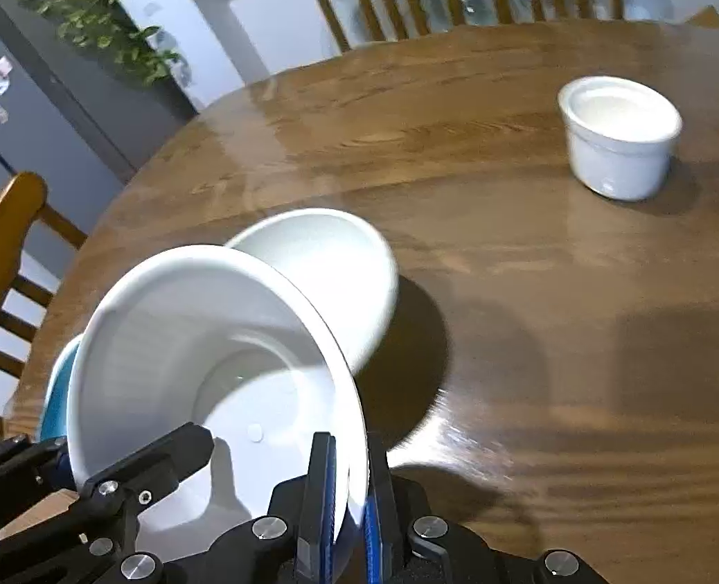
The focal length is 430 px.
is the camera less than 23 cm away from pixel (226,484)
Reply YES or NO.
=> YES
Camera-to-pixel (576,102) range?
=> It's about 24.8 cm away.
How far is pixel (215,476) from where the picture was taken?
=> Estimated at 14.2 cm.
